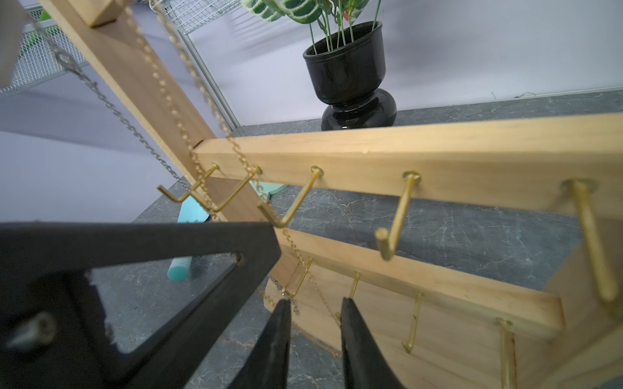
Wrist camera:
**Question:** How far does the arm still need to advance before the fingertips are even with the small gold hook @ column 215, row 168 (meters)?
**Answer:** 0.061 m.

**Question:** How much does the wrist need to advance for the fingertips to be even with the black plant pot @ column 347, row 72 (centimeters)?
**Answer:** 17.7 cm.

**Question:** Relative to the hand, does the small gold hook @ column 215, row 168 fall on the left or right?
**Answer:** Left.

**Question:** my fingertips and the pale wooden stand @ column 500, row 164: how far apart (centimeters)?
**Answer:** 8.5 cm.

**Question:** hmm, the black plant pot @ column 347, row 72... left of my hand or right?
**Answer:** Right.

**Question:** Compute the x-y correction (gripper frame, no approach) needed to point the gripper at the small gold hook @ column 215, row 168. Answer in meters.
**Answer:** 0.061 m to the left and 0.039 m up.

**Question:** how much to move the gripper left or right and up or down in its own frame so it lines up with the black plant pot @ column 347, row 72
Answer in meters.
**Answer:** 0.031 m to the right and 0.088 m up.

